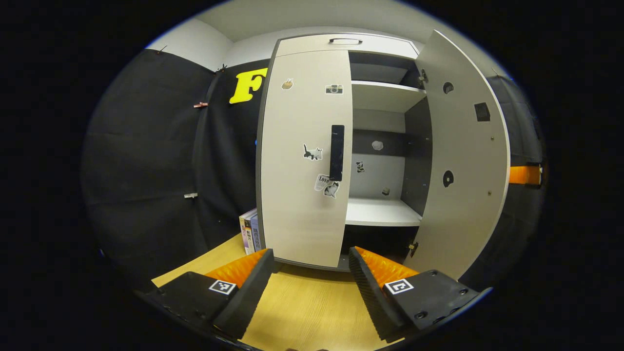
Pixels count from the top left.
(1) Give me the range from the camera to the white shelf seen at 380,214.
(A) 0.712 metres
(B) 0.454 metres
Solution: B
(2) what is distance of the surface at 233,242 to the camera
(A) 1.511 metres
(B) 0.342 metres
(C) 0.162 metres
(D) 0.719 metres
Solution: D
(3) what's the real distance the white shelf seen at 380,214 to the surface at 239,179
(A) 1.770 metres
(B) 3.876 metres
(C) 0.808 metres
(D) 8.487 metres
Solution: C
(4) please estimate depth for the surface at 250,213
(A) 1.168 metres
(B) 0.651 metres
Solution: B
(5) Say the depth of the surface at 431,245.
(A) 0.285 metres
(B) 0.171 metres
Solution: A
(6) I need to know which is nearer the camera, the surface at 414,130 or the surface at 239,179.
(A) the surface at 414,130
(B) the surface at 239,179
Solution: A
